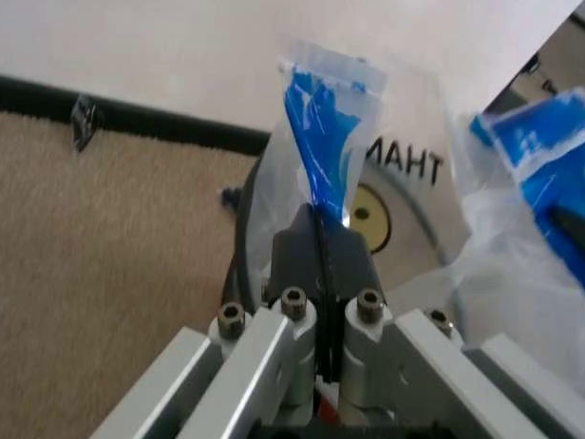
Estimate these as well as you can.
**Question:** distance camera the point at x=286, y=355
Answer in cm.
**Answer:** 7.9 centimetres.

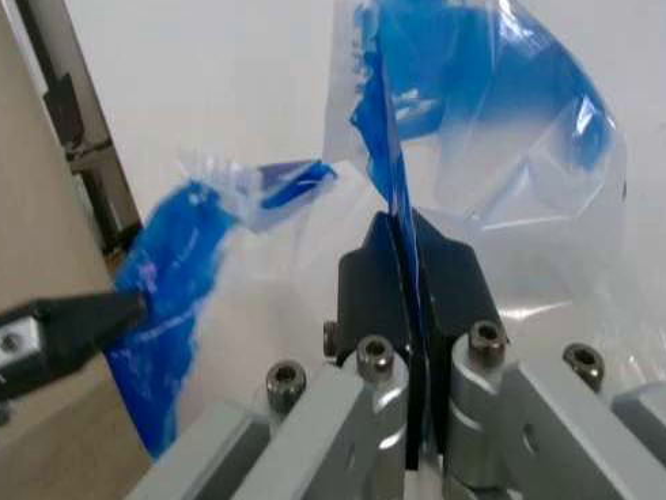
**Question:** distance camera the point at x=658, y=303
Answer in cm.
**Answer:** 38.9 centimetres.

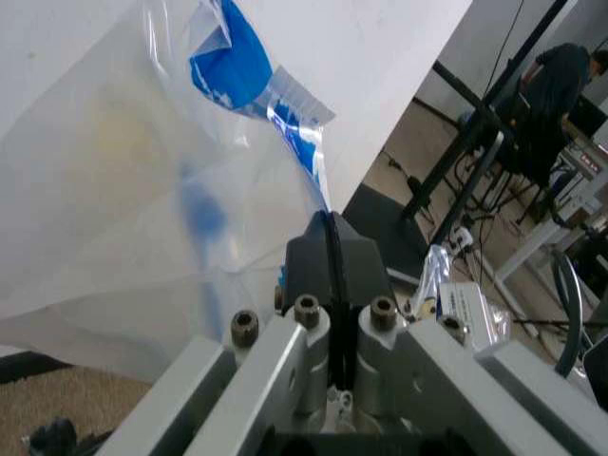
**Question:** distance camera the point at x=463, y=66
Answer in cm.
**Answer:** 284.1 centimetres.

